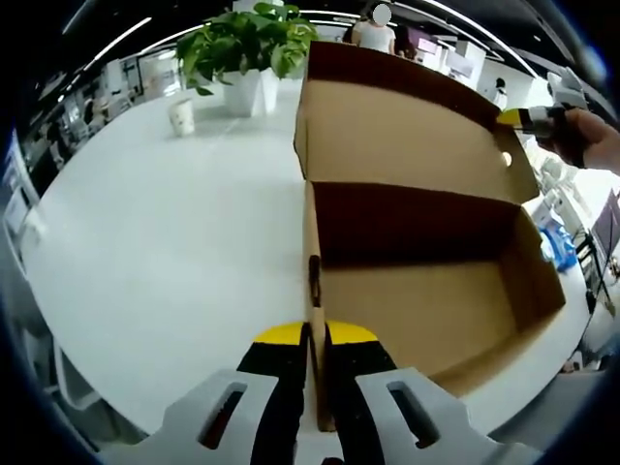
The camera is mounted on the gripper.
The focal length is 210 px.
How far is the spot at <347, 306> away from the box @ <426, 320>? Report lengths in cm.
8.2 cm.
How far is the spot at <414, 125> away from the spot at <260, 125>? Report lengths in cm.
34.9 cm.
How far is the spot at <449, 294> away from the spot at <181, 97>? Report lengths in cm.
119.4 cm.
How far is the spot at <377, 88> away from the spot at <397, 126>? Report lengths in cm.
6.0 cm.
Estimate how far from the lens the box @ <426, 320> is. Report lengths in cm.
16.4 cm.
